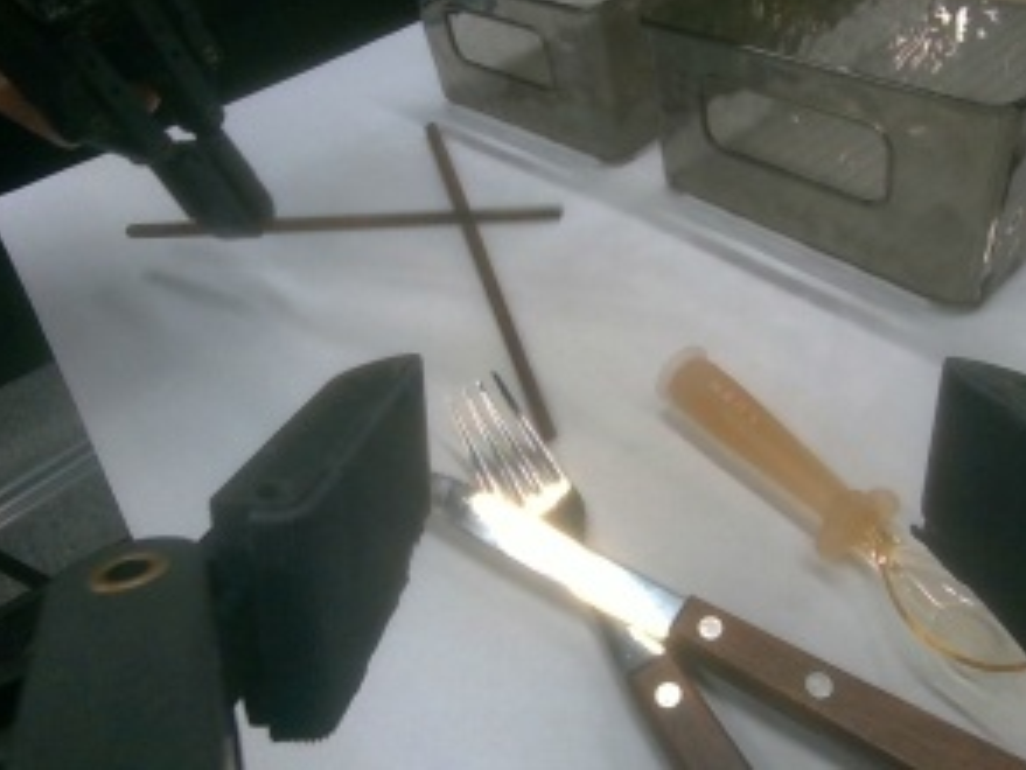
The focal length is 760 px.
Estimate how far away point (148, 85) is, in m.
0.282
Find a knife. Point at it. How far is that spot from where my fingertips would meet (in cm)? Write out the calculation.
Where the fingertips would meet: at (668, 394), depth ≈ 11.2 cm
Knife: at (838, 705), depth ≈ 16.5 cm
Forward = object depth − fingertip depth = 16.5 − 11.2 = 5.3 cm
Right of the fingertips ≈ 4.1 cm
Down from the fingertips ≈ 7.1 cm
Distance = √(forward² + right² + down²) = √(5.3² + 4.1² + 7.1²) = 9.8 cm
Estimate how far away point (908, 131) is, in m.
0.230
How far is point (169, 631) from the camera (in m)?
0.055
